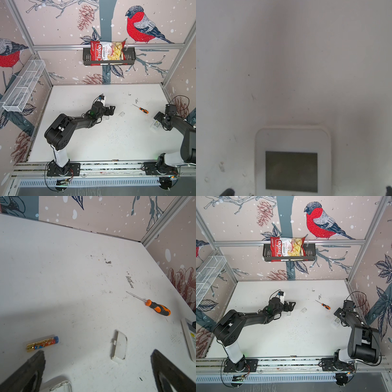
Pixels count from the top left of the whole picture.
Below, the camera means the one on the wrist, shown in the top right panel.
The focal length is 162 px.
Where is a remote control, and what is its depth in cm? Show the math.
Location: (293, 142)
Edges: (255, 188), (331, 188)
Apparent size = 331 - 255 = 76 px
Actual size: about 5.3 cm
Distance = focal length * actual size / apparent size = 162 * 5.3 / 76 = 11.3 cm
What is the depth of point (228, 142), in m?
0.133
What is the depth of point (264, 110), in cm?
12.9
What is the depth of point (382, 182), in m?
0.114
